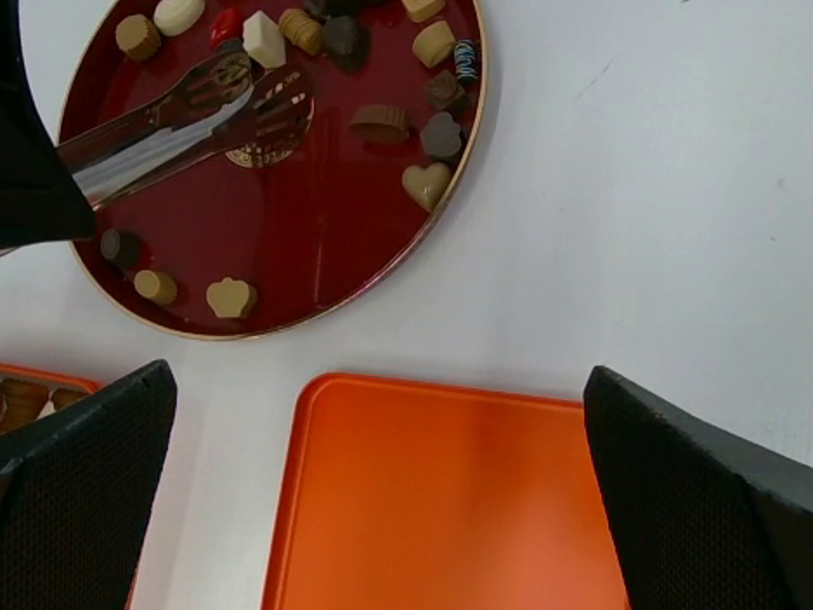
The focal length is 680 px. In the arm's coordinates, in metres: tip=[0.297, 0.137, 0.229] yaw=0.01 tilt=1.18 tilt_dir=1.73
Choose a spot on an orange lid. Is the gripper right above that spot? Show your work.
Orange lid: pixel (446, 576)
Spot straight below the gripper: (529, 442)
Offset right in the image ≈ -0.046 m
Offset up in the image ≈ -0.065 m
Image right, in the arm's axes = (cos(yaw), sin(yaw)) = (cos(0.01), sin(0.01)) = (1.000, 0.010)
Image up, in the arm's axes = (-sin(yaw), cos(yaw)) = (-0.010, 1.000)
Move = offset right × image right + offset up × image up = -0.046 × (1.000, 0.010) + (-0.065) × (-0.010, 1.000) = (-0.045, -0.065) m
Target = tip + move = (0.297, 0.137) + (-0.045, -0.065) = (0.252, 0.072) m
Distance to move = √((-0.045)² + (-0.065)²) = 0.079 m
Lined up (within 0.02 m)? 0.079 ≥ 0.02, so no
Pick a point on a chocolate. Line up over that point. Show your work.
Chocolate: pixel (345, 38)
Spot straight below the gripper: (529, 442)
Offset right in the image ≈ -0.094 m
Offset up in the image ≈ 0.242 m
Image right, in the arm's axes = (cos(yaw), sin(yaw)) = (cos(0.01), sin(0.01)) = (1.000, 0.010)
Image up, in the arm's axes = (-sin(yaw), cos(yaw)) = (-0.010, 1.000)
Move = offset right × image right + offset up × image up = -0.094 × (1.000, 0.010) + 0.242 × (-0.010, 1.000) = (-0.096, 0.241) m
Target = tip + move = (0.297, 0.137) + (-0.096, 0.241) = (0.201, 0.378) m
Distance to move = √((-0.096)² + 0.241²) = 0.259 m
Already lined up (within 0.02 m)? 0.259 ≥ 0.02, so no
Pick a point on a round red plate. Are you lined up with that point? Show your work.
Round red plate: pixel (311, 227)
Spot straight below the gripper: (529, 442)
Offset right in the image ≈ -0.123 m
Offset up in the image ≈ 0.129 m
Image right, in the arm's axes = (cos(yaw), sin(yaw)) = (cos(0.01), sin(0.01)) = (1.000, 0.010)
Image up, in the arm's axes = (-sin(yaw), cos(yaw)) = (-0.010, 1.000)
Move = offset right × image right + offset up × image up = -0.123 × (1.000, 0.010) + 0.129 × (-0.010, 1.000) = (-0.124, 0.128) m
Target = tip + move = (0.297, 0.137) + (-0.124, 0.128) = (0.173, 0.265) m
Distance to move = √((-0.124)² + 0.128²) = 0.178 m
Lined up (within 0.02 m)? 0.178 ≥ 0.02, so no
